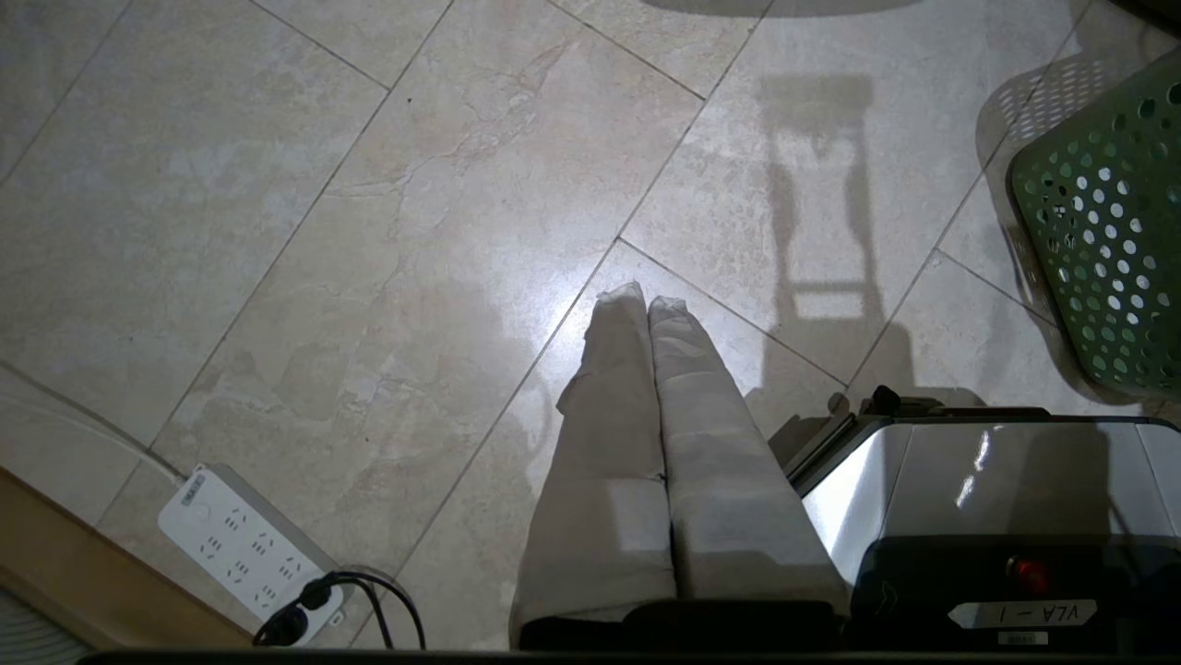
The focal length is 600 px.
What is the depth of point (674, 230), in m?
0.73
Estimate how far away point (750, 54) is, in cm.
74.2
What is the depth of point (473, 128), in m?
0.73
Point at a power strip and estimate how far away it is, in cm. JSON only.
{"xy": [219, 520], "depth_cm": 68.4}
